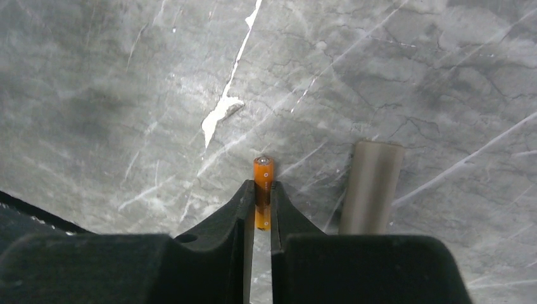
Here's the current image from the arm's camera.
The gripper tips — how far from the orange battery located at 263,163?
Answer: 0.5 inches
